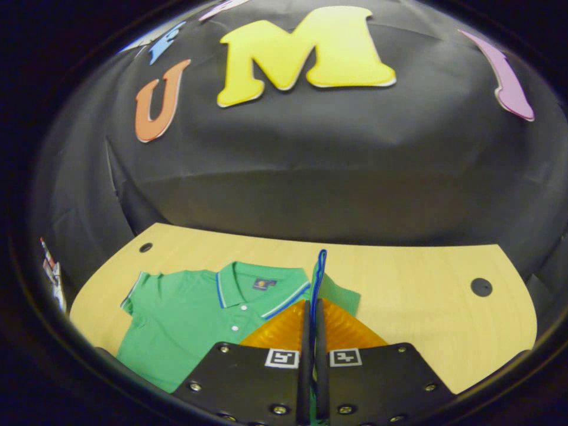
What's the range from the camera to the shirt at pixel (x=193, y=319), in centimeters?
25.2 cm
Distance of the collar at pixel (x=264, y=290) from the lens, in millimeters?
295 mm
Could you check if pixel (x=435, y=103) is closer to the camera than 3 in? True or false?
false
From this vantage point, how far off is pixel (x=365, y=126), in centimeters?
26.3 cm
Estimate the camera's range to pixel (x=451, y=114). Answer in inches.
7.1 in
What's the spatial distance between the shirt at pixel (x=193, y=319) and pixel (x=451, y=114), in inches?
23.7 in
